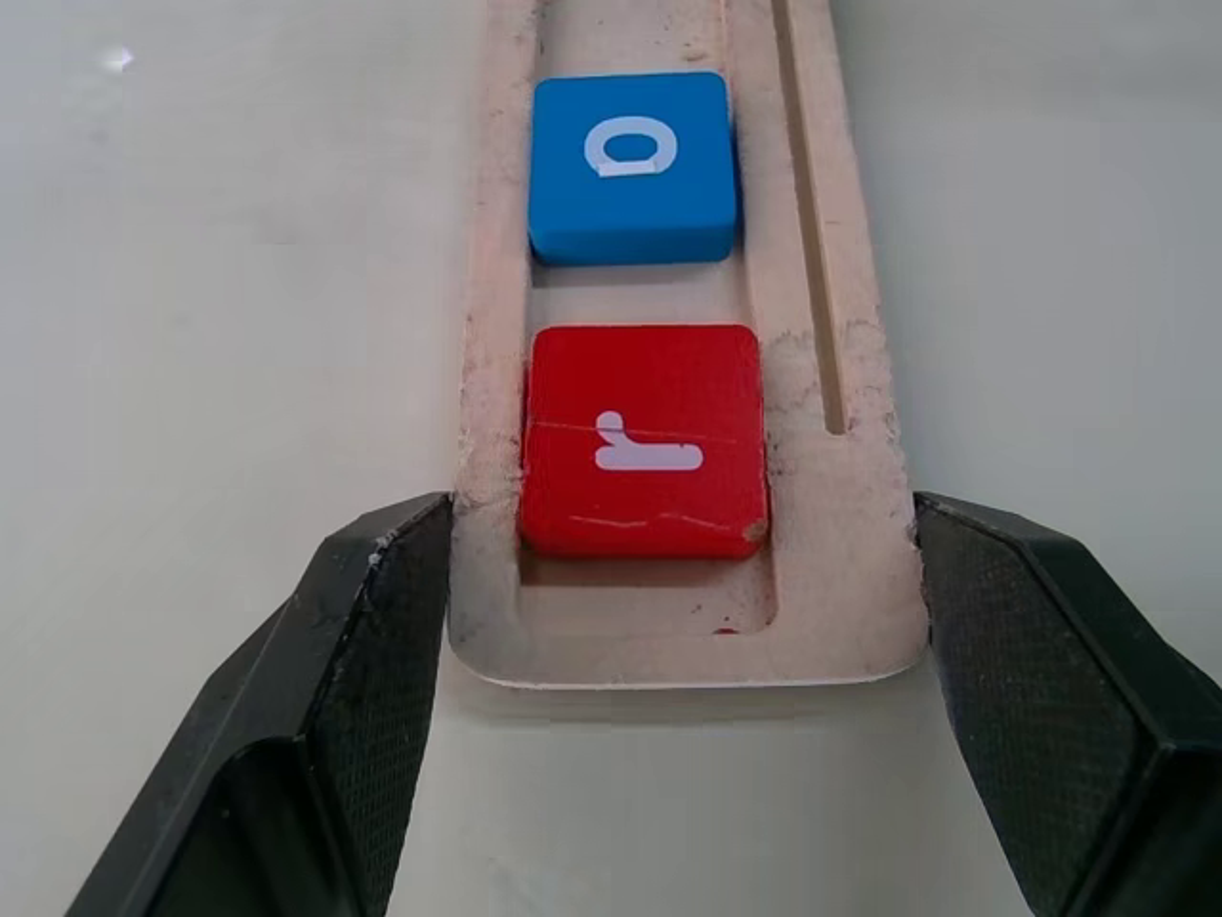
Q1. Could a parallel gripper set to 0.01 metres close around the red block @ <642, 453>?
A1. No.

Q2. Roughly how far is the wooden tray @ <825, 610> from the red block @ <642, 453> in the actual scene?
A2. 0.031 metres.

